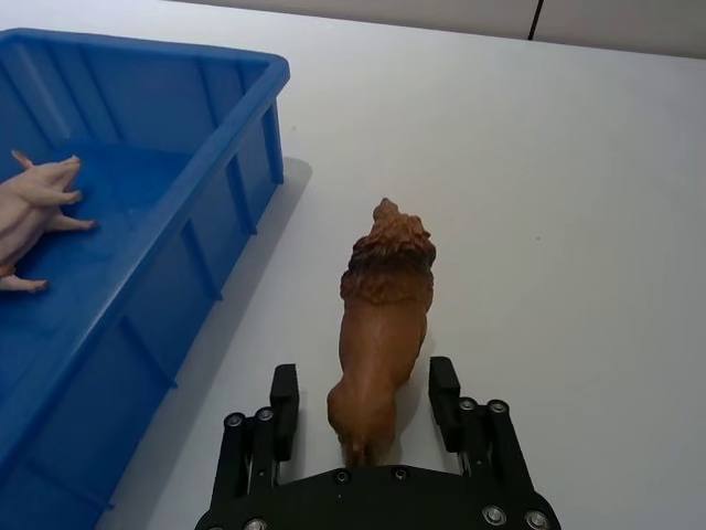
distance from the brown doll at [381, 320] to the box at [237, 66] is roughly 173 mm
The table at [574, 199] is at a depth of 266 mm.
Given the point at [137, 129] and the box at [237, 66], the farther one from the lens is the point at [137, 129].
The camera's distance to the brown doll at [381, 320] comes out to 144 mm.
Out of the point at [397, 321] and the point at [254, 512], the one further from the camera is the point at [397, 321].
